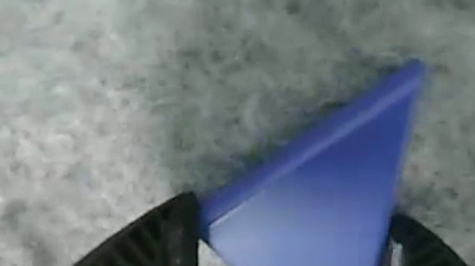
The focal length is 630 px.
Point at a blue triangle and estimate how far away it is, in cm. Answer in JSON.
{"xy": [326, 205], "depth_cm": 10.6}
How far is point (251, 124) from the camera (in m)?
0.107
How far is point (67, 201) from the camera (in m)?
0.116
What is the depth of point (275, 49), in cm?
10.0
